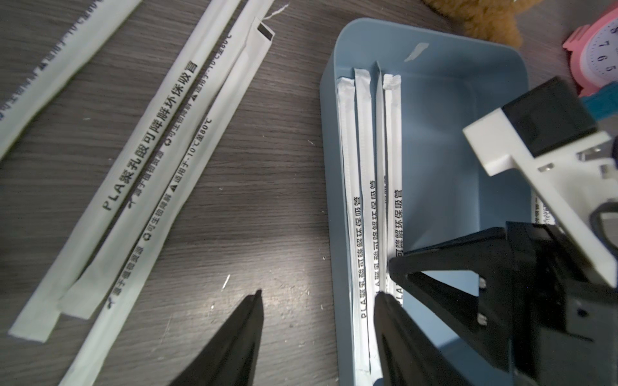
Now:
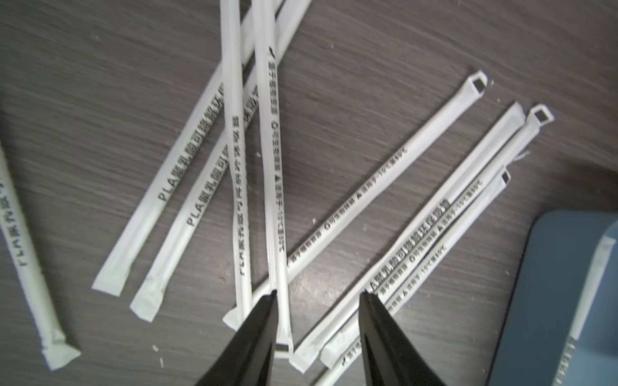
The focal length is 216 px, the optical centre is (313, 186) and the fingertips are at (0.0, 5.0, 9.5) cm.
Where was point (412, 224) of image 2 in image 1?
[153, 99]
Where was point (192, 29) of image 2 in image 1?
out of view
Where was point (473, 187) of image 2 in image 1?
[223, 43]
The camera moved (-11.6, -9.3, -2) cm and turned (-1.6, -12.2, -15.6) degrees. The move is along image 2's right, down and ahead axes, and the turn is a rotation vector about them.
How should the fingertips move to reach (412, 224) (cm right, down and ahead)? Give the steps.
In image 1: (153, 99)
Lens distortion: small
Without the rotation = (153, 99) rotated by (1.6, 12.2, 15.6) degrees = (239, 72)
Parallax in x = 239 - 412 = -173 px
Pixels from centre = 239 - 313 = -74 px
Depth = (focal length * move right - pixels from centre * move ahead) / parallax = (216 * (-11.6) - (-74) * (-2)) / (-173) = (-2505.6 - 148) / (-173) = -2653.6 / (-173) = 15.3 cm
Right of the camera: about 7.0 cm
Down from the camera: about 2.5 cm
Offset = (right, down, depth) - fingertips = (7.0, 2.5, 15.3) - (0.0, 5.0, 9.5) = (7.0, -2.5, 5.8) cm
Would the fingertips close on that exact spot? no
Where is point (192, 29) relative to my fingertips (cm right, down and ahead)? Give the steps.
In image 1: out of view, so can't triangulate
Depth by eye: about 12.4 cm
Right of the camera: about -7.0 cm
Down from the camera: about -8.5 cm
Offset = (right, down, depth) - fingertips = (-7.0, -8.5, 12.4) - (0.0, 5.0, 9.5) = (-7.0, -13.5, 2.9) cm
Would the fingertips close on that exact spot? no
